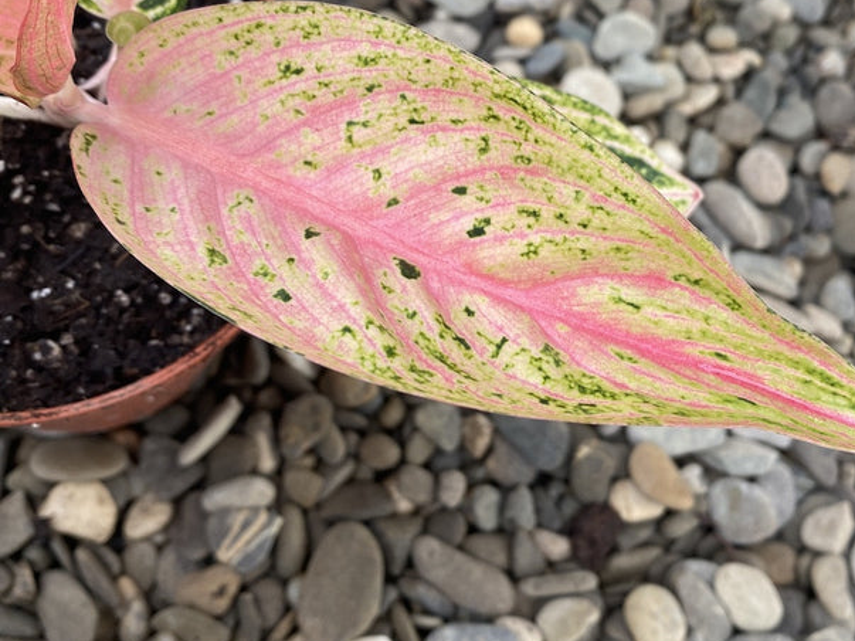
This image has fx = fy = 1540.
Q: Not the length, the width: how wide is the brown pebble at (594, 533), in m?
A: about 0.013 m
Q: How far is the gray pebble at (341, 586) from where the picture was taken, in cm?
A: about 38.5 cm
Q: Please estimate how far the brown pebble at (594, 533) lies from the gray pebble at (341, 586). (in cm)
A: about 6.8 cm
